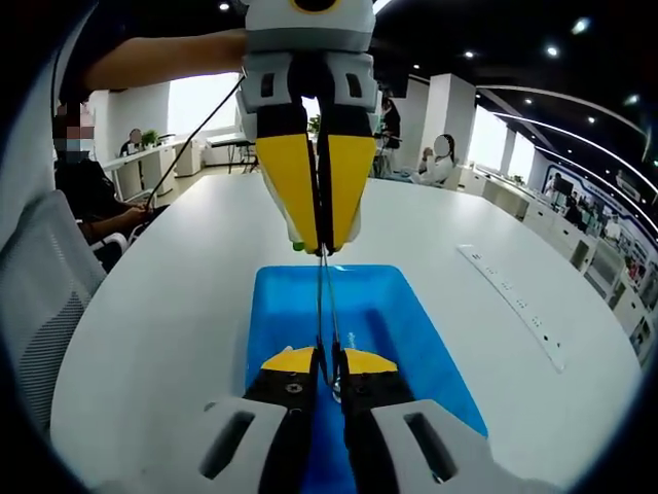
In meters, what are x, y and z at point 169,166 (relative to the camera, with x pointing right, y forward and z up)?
(-2.420, 2.403, 1.275)

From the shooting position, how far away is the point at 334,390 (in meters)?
0.132

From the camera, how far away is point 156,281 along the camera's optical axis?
0.647 ft

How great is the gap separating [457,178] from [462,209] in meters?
3.614

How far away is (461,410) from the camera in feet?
0.278

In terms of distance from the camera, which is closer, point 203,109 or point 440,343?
point 440,343

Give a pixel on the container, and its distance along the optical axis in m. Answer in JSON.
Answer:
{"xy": [401, 318], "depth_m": 0.167}

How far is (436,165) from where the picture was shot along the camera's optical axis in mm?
1779

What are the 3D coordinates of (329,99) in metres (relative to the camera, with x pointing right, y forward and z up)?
(-0.001, 0.087, 0.074)

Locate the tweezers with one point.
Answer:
[324, 298]

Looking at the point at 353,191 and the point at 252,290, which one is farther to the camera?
the point at 252,290

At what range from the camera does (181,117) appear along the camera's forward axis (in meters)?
2.940

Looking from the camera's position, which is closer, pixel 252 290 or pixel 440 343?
pixel 440 343

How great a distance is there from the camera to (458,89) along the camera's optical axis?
8.457 feet

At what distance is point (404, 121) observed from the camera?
3533mm

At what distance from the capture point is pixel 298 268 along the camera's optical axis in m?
0.171

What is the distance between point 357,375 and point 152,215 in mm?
1027

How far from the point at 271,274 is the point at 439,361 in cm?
13.8

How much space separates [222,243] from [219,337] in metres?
0.159
